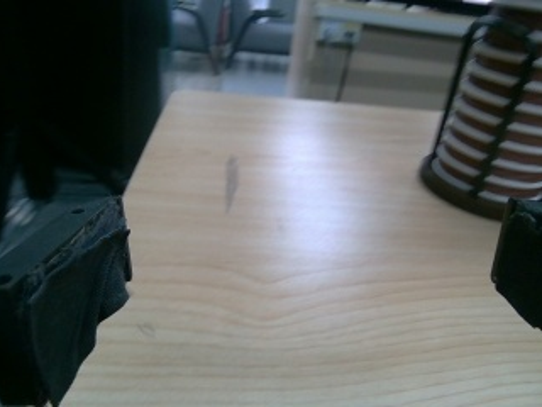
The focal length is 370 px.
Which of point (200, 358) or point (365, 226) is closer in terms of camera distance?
point (200, 358)

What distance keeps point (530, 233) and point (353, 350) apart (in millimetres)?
107

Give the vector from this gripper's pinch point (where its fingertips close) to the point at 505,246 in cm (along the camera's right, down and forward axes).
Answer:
(4.5, 0.4, -2.6)

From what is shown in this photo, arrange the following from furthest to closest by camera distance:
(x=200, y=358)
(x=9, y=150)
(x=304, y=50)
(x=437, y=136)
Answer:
(x=304, y=50), (x=9, y=150), (x=437, y=136), (x=200, y=358)

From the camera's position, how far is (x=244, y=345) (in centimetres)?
16.1

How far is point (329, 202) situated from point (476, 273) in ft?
0.35

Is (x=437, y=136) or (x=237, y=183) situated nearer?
(x=237, y=183)

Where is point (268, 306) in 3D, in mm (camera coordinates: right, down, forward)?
(-1, 51, 182)

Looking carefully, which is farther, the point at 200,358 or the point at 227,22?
the point at 227,22

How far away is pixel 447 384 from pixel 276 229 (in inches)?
4.92

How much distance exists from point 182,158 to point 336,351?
20.8cm

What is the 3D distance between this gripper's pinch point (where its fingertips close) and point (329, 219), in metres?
0.15

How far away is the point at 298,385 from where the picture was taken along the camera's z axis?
148 mm

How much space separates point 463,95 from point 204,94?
31.0 cm

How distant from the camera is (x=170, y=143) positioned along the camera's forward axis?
33.5 cm

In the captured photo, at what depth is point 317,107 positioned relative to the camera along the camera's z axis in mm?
484

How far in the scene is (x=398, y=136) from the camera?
424mm

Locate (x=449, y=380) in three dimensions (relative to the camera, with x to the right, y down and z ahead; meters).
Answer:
(0.077, 0.077, 0.157)

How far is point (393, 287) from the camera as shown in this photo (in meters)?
0.20

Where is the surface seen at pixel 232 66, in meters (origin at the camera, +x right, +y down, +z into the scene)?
(-0.369, -1.320, 3.540)

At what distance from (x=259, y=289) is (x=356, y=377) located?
0.208 ft

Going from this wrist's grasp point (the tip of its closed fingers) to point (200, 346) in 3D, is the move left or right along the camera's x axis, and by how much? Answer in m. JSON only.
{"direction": "left", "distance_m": 0.041}

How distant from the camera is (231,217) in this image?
0.24 meters

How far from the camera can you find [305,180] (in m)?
0.30

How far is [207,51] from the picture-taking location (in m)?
3.21

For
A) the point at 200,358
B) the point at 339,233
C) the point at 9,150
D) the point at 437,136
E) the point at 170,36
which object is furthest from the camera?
the point at 170,36

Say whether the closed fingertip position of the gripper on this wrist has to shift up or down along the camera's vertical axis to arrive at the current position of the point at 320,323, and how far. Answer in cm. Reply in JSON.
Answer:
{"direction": "down", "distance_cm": 5.1}
